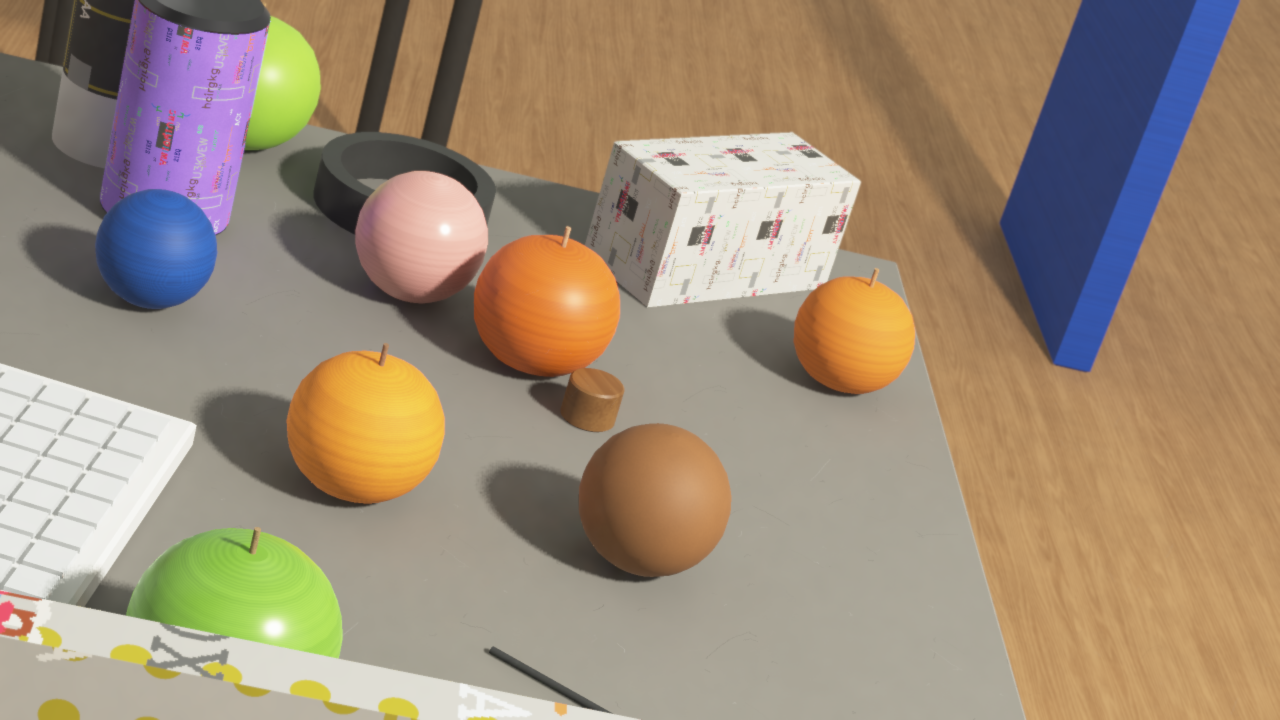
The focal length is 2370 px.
In the actual world, the cylinder seen at [592, 400] is how far from the can seen at [186, 101], in centimetres?
Roughly 24.7 cm.
What is the depth value of the ball seen at [421, 237], in centimetres?
Roughly 116.8 cm.
The box seen at [720, 217] or the point at [633, 461], which one's closer?
The point at [633, 461].
What depth does the camera see the can seen at [186, 101] at, in centimetres?
Roughly 115.6 cm.
How far away from the viewer does the cylinder seen at [592, 400] sit, in centimetres?
Roughly 113.2 cm.
What's the camera's distance to the point at [664, 435], in centimetres?
Roughly 101.7 cm.
